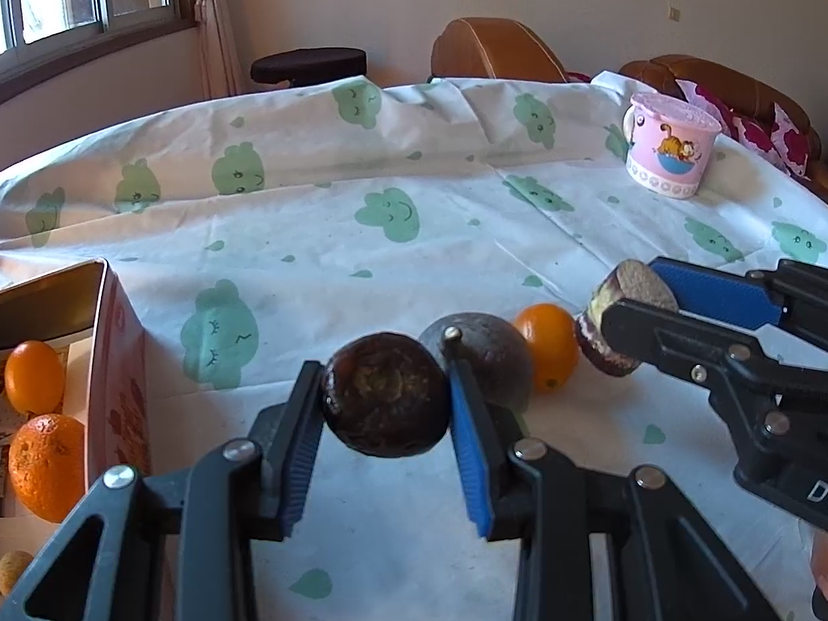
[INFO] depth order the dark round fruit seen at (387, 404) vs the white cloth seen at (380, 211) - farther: the white cloth
